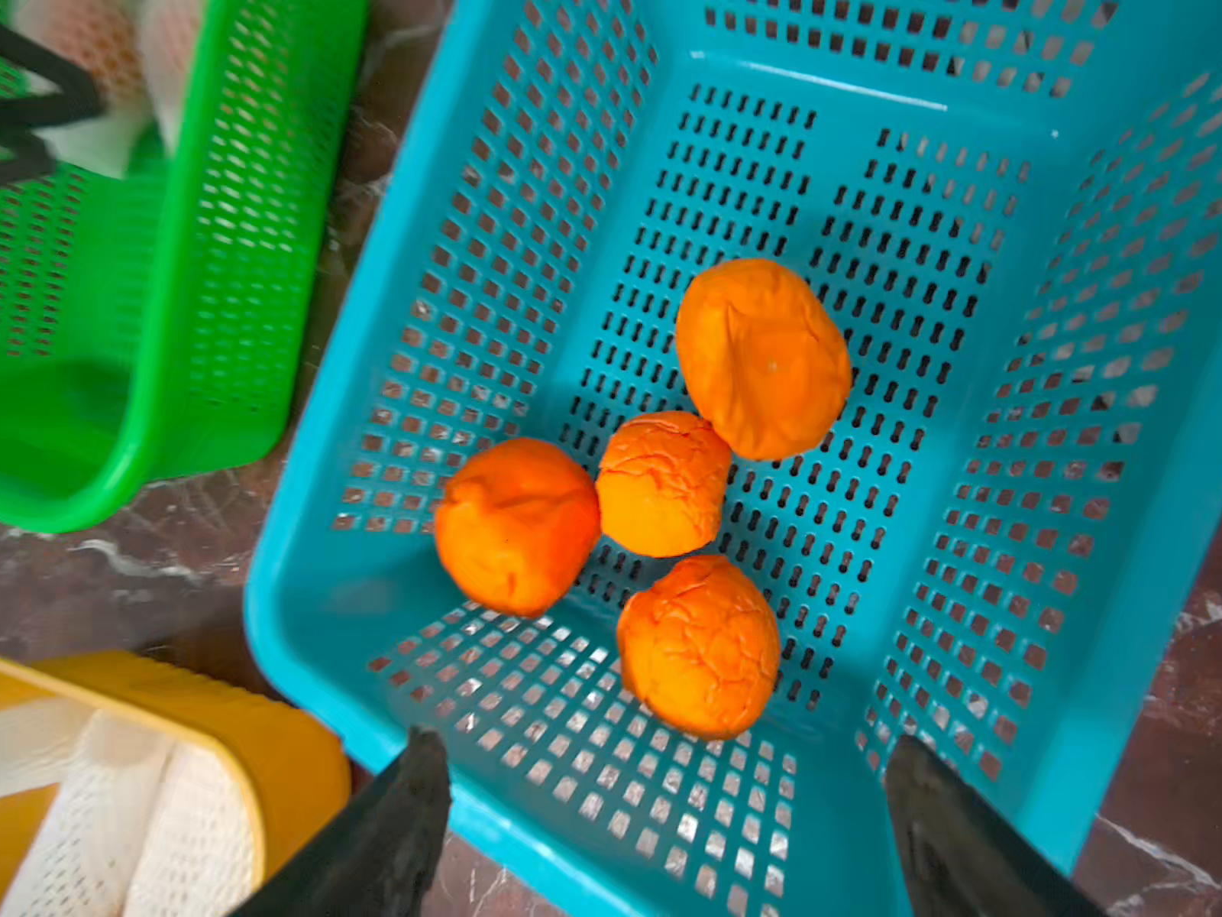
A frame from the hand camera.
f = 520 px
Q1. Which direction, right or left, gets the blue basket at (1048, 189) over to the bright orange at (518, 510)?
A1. left

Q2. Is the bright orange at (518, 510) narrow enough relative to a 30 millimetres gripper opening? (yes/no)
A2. no

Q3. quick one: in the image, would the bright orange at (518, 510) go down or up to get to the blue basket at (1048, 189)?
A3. up

